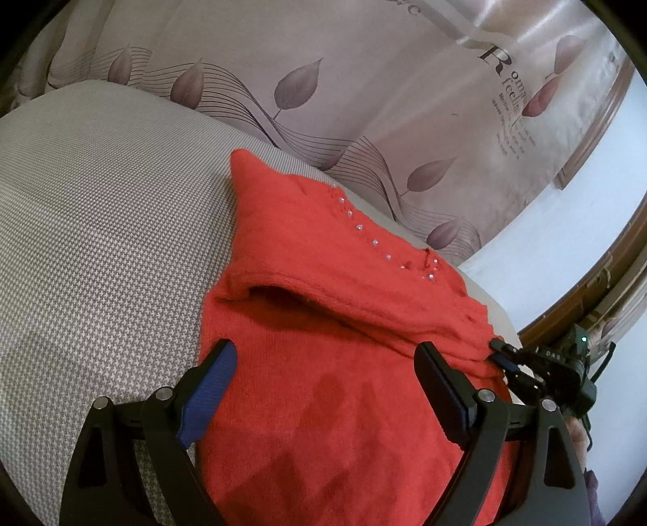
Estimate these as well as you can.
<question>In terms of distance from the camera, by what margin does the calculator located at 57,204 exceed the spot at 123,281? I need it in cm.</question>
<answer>No calculator visible.</answer>
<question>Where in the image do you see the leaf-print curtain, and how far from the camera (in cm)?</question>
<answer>364,101, 28.7 centimeters</answer>
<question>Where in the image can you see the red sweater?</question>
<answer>324,364</answer>
